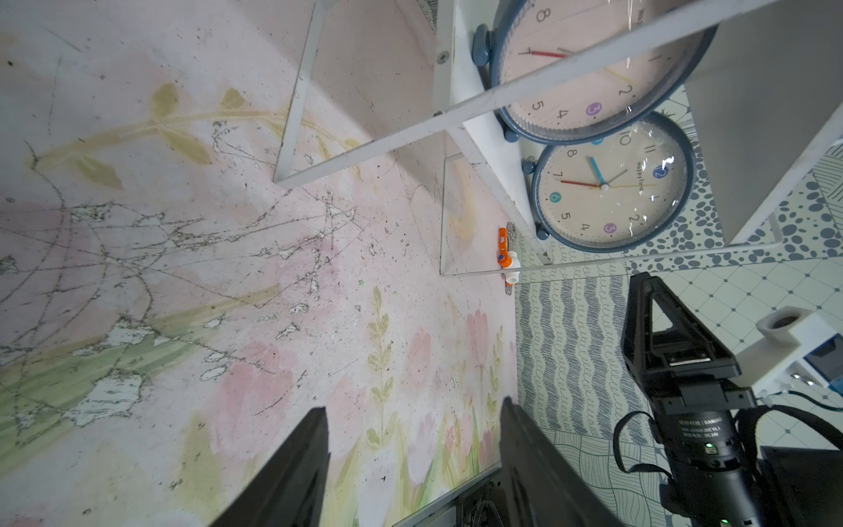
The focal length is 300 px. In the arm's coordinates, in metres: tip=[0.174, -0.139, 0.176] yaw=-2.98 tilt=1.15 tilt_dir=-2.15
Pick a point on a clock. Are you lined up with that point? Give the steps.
Clock: pixel (545, 30)
Where the gripper would land if it went straight down: (191, 385)
Gap right in the image ≈ 0.070 m
Gap up in the image ≈ 0.194 m
Image right, in the arm's axes = (cos(yaw), sin(yaw)) = (cos(-2.98), sin(-2.98)) = (-0.987, -0.161)
Image up, in the arm's axes = (-sin(yaw), cos(yaw)) = (0.161, -0.987)
Move = gap right · image right + gap up · image up = 0.070 · (-0.987, -0.161) + 0.194 · (0.161, -0.987) = (-0.038, -0.203) m
Target = tip + move = (0.174, -0.139) + (-0.038, -0.203) = (0.136, -0.342) m
Distance to move = √((-0.038)² + (-0.203)²) = 0.207 m
Lined up (within 0.02 m)? 0.207 ≥ 0.02, so no
